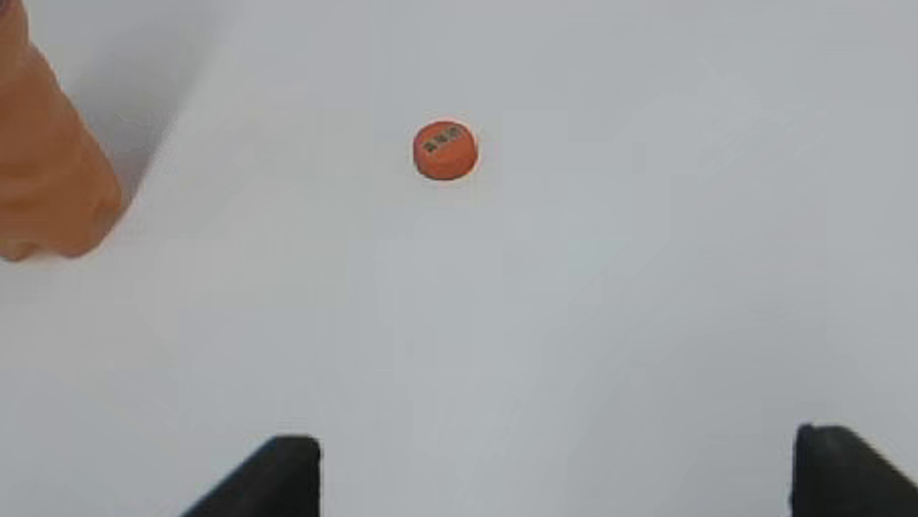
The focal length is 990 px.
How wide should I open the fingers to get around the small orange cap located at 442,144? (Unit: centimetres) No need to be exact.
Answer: 3 centimetres
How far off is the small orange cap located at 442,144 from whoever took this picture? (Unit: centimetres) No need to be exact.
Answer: 45 centimetres
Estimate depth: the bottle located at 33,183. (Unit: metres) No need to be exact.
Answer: 0.40 metres
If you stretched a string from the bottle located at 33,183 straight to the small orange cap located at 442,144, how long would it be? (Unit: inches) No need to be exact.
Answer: 7 inches
